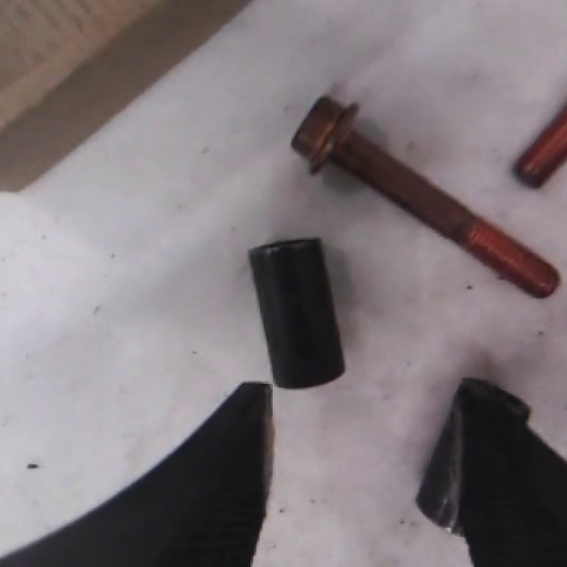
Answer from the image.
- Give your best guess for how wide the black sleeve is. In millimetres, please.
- About 18mm, judging by the image.
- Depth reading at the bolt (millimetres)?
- Somewhere near 143mm.
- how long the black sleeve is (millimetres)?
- Approximately 35mm.
